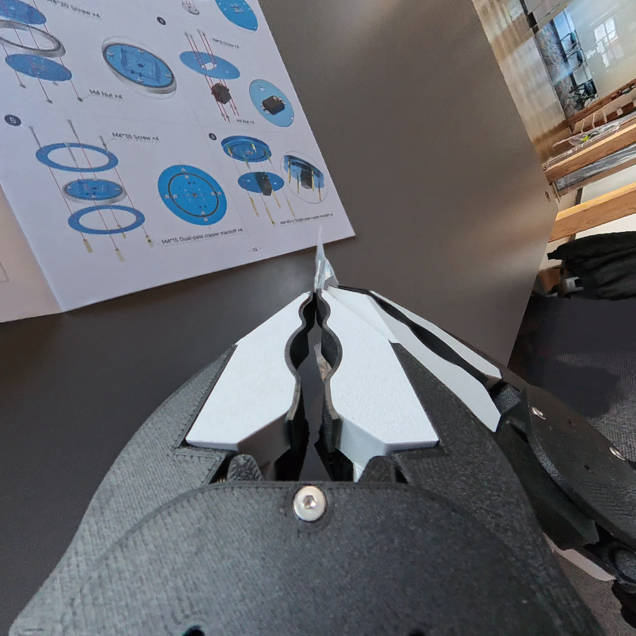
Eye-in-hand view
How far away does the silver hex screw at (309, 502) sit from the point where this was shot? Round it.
Relative to the camera, the silver hex screw at (309, 502) sits at a depth of 5 centimeters.
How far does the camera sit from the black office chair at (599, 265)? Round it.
The z-distance from the camera to the black office chair at (599, 265) is 208 centimeters.
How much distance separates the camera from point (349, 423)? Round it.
In this image, the depth of point (349, 423) is roughly 7 centimeters.
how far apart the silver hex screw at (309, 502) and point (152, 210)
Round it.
A straight line from the silver hex screw at (309, 502) to point (152, 210) would be 17 centimeters long.
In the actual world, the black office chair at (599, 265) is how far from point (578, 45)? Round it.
Point (578, 45) lies at a distance from the black office chair at (599, 265) of about 593 centimeters.
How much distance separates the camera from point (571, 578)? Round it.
Point (571, 578) has a depth from the camera of 25 centimeters.
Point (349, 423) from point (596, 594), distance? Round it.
Between point (349, 423) and point (596, 594), the distance is 37 centimeters.
